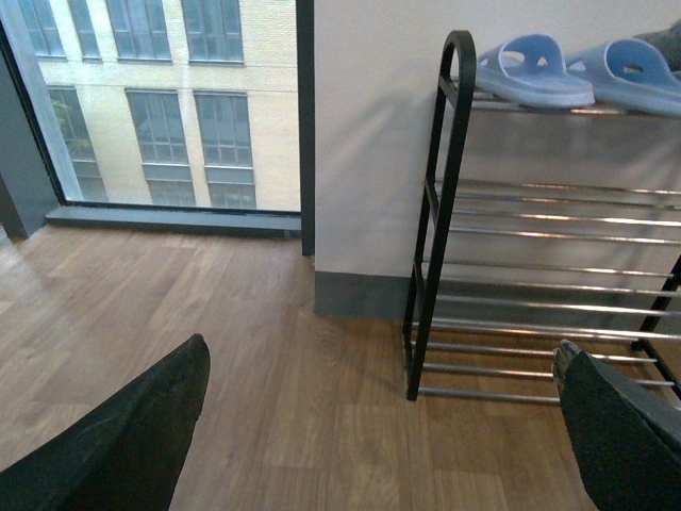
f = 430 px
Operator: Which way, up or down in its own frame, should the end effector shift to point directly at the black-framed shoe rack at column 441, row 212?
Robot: Down
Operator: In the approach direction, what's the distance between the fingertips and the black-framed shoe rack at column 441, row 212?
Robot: 0.39 metres
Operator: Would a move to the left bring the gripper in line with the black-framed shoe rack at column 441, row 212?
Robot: Nope
